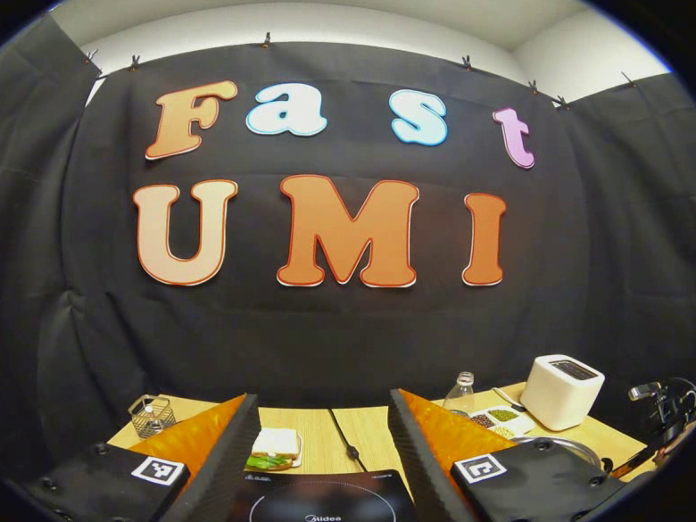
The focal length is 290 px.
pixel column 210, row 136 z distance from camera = 64.4 cm
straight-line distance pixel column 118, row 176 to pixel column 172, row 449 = 89.1 cm
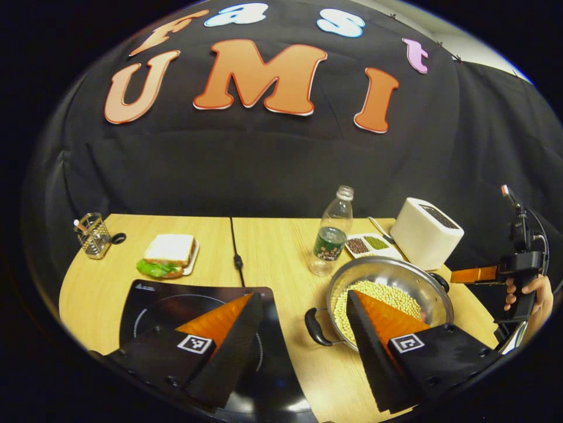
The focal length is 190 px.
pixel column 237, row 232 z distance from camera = 52.6 cm
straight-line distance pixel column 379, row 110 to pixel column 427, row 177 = 42.9 cm
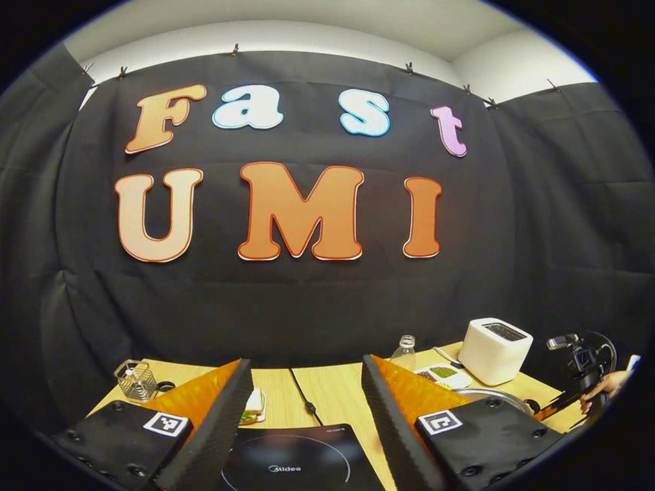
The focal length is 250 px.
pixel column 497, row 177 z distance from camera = 83.1 cm
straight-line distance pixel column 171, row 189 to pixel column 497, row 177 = 123.1 cm
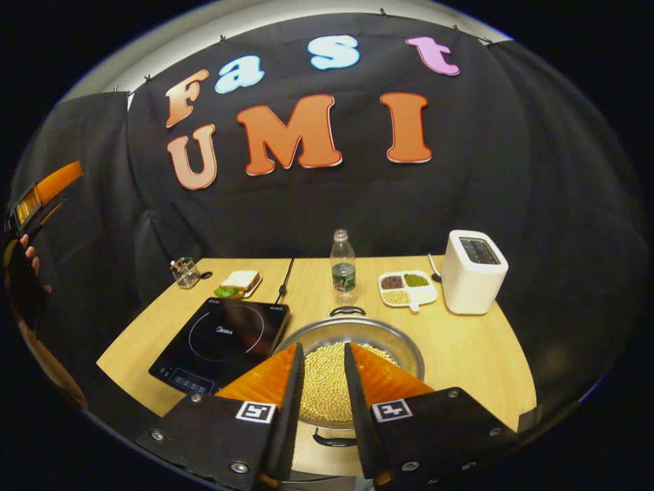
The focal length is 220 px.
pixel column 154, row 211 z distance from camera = 84.8 cm
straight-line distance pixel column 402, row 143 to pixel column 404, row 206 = 26.2 cm
